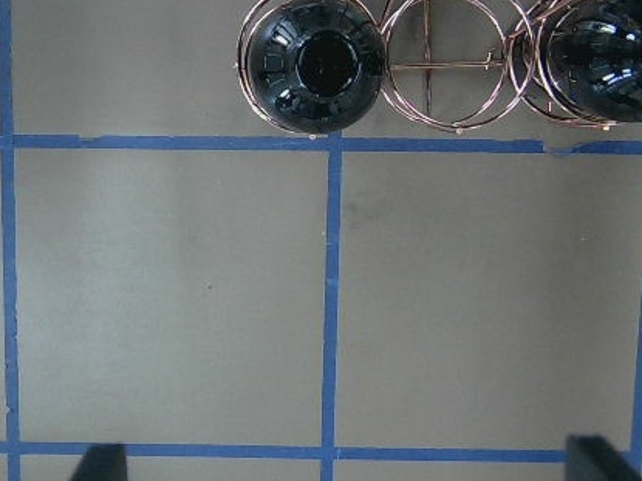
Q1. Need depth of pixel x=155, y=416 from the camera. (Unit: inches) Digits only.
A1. 22.0

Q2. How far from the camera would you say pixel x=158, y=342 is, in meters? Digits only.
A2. 0.549

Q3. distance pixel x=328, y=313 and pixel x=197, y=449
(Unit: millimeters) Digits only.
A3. 149

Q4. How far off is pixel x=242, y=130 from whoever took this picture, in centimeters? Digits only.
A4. 52.1

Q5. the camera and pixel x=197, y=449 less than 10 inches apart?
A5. No.

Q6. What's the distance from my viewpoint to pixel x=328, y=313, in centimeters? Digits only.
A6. 54.7

